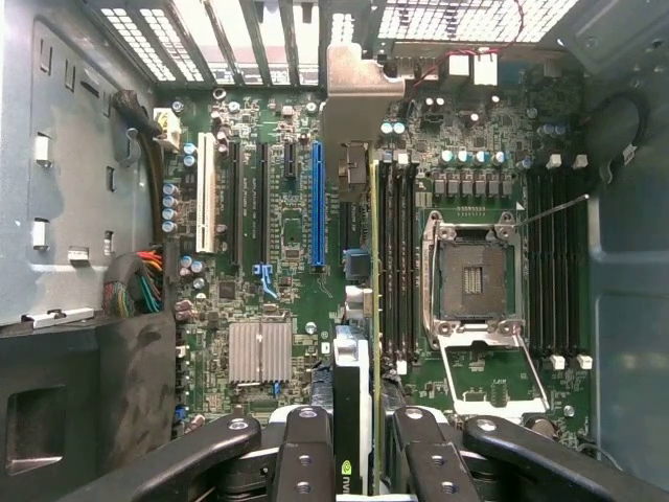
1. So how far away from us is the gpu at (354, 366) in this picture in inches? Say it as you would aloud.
Five inches.
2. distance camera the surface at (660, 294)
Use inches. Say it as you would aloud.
Ten inches.
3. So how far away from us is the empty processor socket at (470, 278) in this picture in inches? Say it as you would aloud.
Twelve inches.
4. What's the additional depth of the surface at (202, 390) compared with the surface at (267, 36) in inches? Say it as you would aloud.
Two inches.
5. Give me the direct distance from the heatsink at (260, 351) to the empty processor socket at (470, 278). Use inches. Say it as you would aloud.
Six inches.
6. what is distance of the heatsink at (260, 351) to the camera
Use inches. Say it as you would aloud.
Twelve inches.
